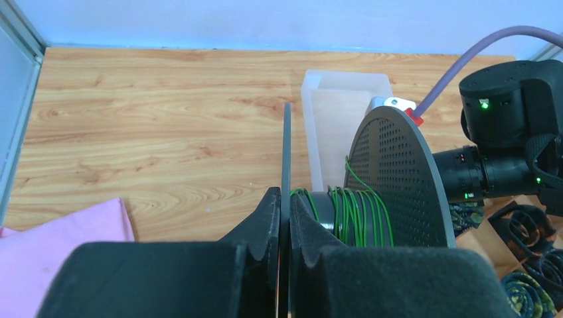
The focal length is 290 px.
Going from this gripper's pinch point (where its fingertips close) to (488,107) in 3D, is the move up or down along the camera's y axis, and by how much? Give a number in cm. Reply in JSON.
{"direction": "up", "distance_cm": 6.4}

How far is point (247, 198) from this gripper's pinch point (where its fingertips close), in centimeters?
34.4

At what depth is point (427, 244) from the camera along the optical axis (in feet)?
0.391

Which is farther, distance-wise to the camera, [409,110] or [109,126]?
[109,126]

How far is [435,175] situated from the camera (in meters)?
0.120

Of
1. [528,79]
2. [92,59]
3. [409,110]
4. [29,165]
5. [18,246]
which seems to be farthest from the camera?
[92,59]

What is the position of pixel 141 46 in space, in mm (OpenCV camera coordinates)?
(-299, -239, 584)

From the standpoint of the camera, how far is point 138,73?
1.810 feet

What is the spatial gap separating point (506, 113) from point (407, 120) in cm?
15.0

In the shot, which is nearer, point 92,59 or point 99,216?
point 99,216

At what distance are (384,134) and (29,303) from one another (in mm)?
454

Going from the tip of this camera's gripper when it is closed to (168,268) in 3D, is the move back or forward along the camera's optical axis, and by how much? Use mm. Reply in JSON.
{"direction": "back", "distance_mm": 117}

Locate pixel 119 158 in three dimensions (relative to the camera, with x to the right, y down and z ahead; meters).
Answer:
(-0.279, -0.005, 0.477)

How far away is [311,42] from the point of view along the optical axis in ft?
2.114

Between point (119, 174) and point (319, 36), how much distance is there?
0.486 meters

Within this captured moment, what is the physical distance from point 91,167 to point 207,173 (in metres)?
0.184

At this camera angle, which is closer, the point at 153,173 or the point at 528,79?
the point at 528,79

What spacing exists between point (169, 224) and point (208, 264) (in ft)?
1.501

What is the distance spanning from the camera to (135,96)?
530mm

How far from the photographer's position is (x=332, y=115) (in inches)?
22.96

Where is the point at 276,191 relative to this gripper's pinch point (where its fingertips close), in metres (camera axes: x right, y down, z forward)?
(-0.004, -0.004, -0.007)

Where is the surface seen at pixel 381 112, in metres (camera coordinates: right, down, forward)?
(0.060, -0.031, 0.181)

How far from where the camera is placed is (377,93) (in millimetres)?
615

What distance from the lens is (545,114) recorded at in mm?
223

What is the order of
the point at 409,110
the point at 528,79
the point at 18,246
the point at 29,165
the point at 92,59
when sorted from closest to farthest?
the point at 528,79, the point at 409,110, the point at 18,246, the point at 29,165, the point at 92,59

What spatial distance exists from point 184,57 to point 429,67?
0.569 m

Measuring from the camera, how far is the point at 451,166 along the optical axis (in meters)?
0.286
